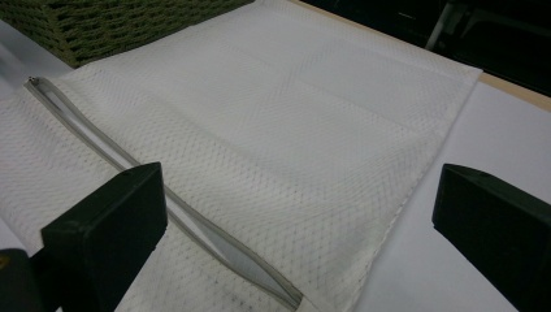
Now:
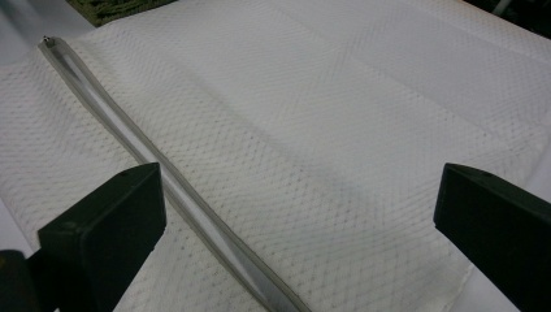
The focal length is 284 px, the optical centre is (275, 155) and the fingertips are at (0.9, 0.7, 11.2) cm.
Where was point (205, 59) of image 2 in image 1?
[173, 87]
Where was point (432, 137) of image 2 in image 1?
[362, 134]
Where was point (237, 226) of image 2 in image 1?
[205, 211]
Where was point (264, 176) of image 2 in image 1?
[226, 172]
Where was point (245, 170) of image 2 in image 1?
[210, 170]
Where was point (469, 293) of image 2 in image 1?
[394, 241]
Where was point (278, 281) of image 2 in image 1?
[244, 248]
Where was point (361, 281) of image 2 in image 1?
[314, 241]
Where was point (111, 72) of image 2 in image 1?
[90, 102]
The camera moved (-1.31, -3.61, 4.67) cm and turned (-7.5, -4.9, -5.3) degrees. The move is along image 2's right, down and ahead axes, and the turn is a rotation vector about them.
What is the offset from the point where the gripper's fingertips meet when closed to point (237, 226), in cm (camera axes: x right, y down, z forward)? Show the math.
In image 1: (205, 211)
Lens distortion: small
Without the rotation = (205, 211) rotated by (7.5, 4.9, 5.3) degrees = (228, 167)
Disparity in y = 167 − 226 = -59 px
Pixels from centre = 167 − 155 = 12 px
Depth = (focal length × move down − pixels from centre × move ahead) / disparity = (284 × (-3.61) − 12 × 4.67) / (-59) = (-1025.24 − 56.04) / (-59) = -1081.28 / (-59) = 18.3 cm
Right of the camera = (x − centre x) × depth / focal length = (237 − 275) × 18.3 / 284 = -2.4 cm
Down from the camera = (y − centre y) × depth / focal length = (226 − 155) × 18.3 / 284 = 4.6 cm
From the fingertips = (right, down, depth) − fingertips = (-2.4, 4.6, 18.3) − (0.9, 0.7, 11.2) = (-3.3, 3.9, 7.1) cm
Would the fingertips close on that exact spot? no
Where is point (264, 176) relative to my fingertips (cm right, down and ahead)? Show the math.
In image 1: (226, 172)
Lens distortion: small
Without the rotation = (226, 172) rotated by (7.5, 4.9, 5.3) degrees = (251, 131)
Disparity in y = 131 − 176 = -45 px
Pixels from centre = 131 − 155 = -24 px
Depth = (focal length × move down − pixels from centre × move ahead) / disparity = (284 × (-3.61) − (-24) × 4.67) / (-45) = (-1025.24 − (-112.08)) / (-45) = -913.16 / (-45) = 20.3 cm
Right of the camera = (x − centre x) × depth / focal length = (264 − 275) × 20.3 / 284 = -0.8 cm
Down from the camera = (y − centre y) × depth / focal length = (176 − 155) × 20.3 / 284 = 1.5 cm
From the fingertips = (right, down, depth) − fingertips = (-0.8, 1.5, 20.3) − (0.9, 0.7, 11.2) = (-1.7, 0.8, 9.1) cm
Would the fingertips close on that exact spot? no
